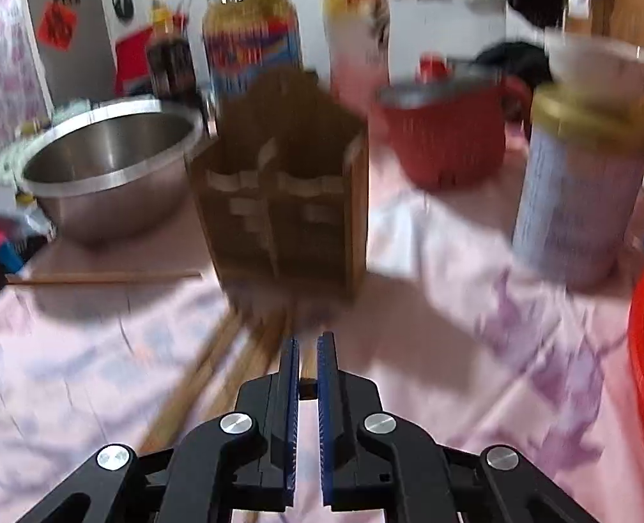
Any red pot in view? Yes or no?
yes
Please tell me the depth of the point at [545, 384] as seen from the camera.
around 26.5 cm
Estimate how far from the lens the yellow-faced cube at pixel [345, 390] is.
I don't see the yellow-faced cube anywhere in the frame.
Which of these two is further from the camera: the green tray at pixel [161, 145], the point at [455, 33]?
This image doesn't seem to have a green tray in it.
